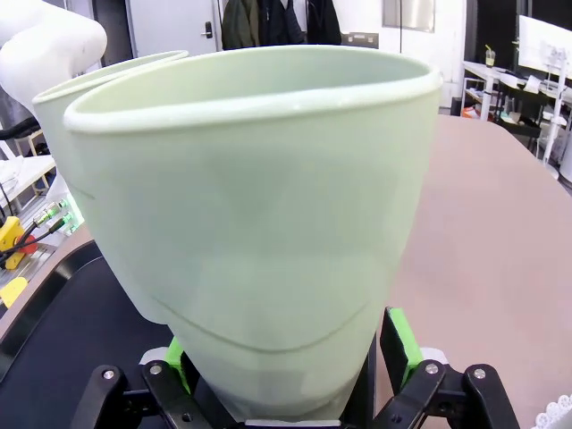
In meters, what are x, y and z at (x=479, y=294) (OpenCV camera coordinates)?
(0.141, 0.050, 0.205)

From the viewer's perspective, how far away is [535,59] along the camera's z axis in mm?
1689

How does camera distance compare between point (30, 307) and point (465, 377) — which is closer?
point (465, 377)

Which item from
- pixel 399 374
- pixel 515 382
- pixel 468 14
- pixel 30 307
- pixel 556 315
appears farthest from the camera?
pixel 468 14

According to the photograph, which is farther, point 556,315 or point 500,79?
point 500,79

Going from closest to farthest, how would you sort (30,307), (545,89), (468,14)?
(30,307), (545,89), (468,14)

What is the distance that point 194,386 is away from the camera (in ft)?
0.372

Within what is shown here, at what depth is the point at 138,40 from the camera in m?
3.405

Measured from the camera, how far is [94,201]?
0.427 ft

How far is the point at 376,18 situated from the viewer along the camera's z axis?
3.006m

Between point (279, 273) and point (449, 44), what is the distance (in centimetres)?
406.4

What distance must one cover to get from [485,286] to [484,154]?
0.898ft

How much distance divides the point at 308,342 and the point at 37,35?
1.794 feet

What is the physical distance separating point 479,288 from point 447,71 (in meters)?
3.927

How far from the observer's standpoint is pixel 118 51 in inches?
156.52

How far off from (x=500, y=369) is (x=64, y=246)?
0.392m

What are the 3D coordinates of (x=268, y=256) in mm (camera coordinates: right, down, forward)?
(-4, 6, 63)

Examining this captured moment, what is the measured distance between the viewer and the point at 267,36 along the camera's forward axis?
3.076m

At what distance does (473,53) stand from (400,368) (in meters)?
4.199

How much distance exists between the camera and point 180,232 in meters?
0.061

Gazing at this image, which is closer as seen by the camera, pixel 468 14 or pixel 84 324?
pixel 84 324

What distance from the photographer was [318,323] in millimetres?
83

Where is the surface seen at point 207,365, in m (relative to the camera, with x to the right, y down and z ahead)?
(-0.027, 0.048, 0.103)
